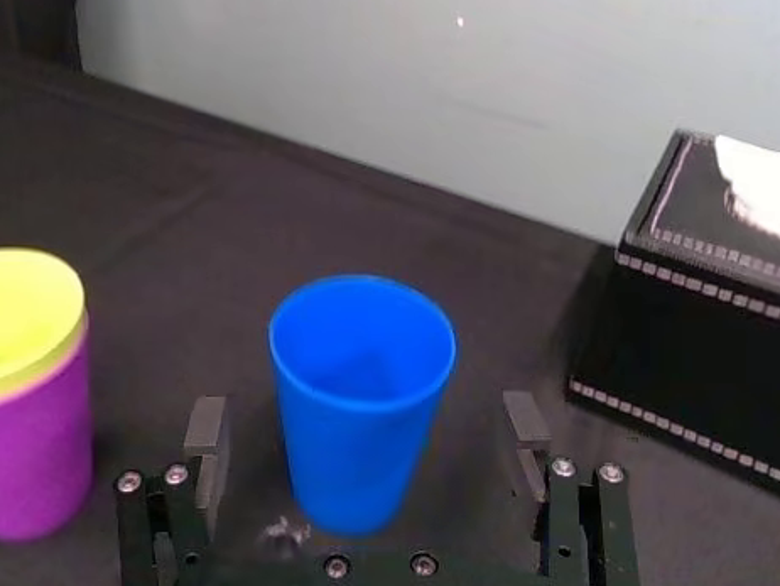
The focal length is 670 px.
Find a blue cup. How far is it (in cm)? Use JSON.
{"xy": [360, 345], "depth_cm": 26.5}
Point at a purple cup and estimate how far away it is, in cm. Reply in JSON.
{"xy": [12, 455], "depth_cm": 21.0}
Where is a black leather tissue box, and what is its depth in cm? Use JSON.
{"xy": [716, 347], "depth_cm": 25.9}
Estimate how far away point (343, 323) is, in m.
0.26
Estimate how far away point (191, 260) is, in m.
0.39
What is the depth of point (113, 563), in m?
0.24
